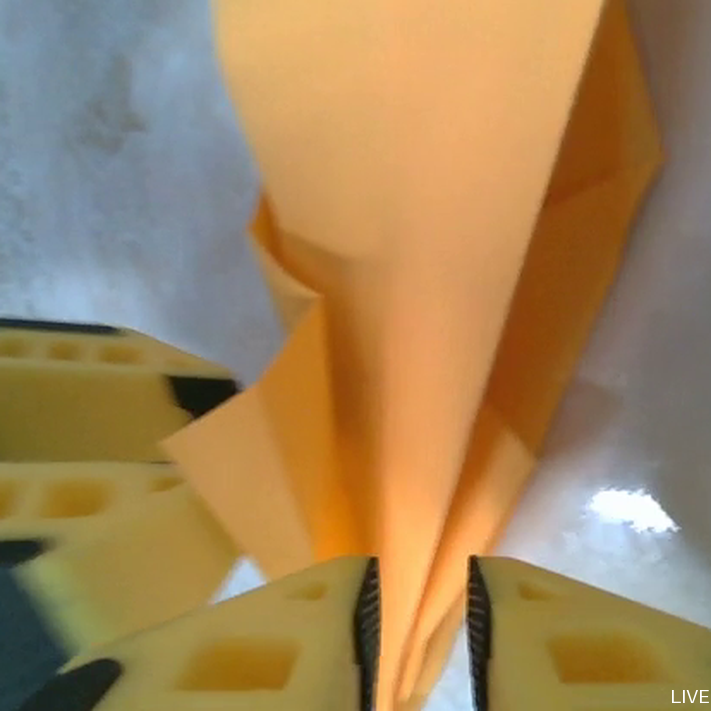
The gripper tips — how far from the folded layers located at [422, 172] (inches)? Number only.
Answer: 2.5
